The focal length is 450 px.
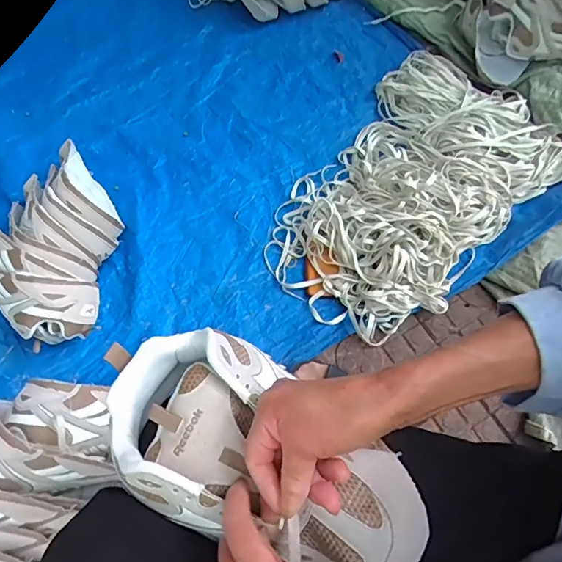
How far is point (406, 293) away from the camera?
77.0 centimetres

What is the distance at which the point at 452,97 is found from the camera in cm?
91.3

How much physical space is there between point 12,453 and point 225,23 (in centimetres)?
100.1

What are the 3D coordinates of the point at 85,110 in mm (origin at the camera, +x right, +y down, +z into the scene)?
(-436, -379, 939)

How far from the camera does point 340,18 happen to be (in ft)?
3.45

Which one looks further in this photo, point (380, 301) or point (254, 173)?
point (254, 173)

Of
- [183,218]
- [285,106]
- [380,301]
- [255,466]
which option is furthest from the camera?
[285,106]

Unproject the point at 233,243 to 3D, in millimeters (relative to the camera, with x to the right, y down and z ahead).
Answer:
(-90, -70, 831)

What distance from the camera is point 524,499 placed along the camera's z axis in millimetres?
371

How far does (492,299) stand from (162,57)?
2.897ft

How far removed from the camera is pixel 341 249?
0.79 metres

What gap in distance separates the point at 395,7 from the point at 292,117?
0.37 m

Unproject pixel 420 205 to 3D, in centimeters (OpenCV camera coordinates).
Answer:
(23.5, -13.1, 78.2)

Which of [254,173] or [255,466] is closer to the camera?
[255,466]

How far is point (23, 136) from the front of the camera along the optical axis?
35.87 inches

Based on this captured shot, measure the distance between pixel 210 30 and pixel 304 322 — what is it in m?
0.77

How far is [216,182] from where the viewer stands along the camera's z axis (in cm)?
88.0

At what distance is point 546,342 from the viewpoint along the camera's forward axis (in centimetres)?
29.3

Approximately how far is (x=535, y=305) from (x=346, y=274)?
1.556 feet

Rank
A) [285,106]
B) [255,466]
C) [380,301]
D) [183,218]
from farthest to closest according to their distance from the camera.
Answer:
1. [285,106]
2. [183,218]
3. [380,301]
4. [255,466]

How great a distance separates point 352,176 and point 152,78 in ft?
1.73

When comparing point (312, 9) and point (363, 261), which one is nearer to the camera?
point (363, 261)

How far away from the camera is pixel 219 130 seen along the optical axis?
3.048 ft
